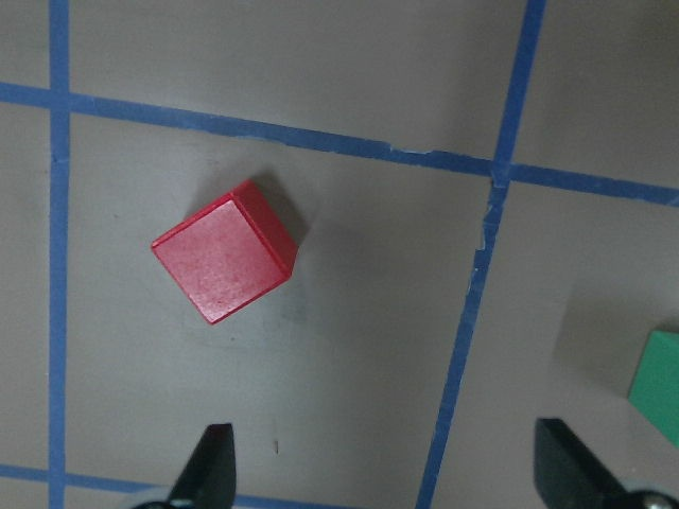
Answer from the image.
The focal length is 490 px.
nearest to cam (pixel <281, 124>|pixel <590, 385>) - Pixel <281, 124>.
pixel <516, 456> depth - 0.324 metres.
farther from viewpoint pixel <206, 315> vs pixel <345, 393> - Pixel <345, 393>.
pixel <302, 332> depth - 0.297 metres.
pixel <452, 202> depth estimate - 0.276 metres.
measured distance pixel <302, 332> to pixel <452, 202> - 0.117 metres.
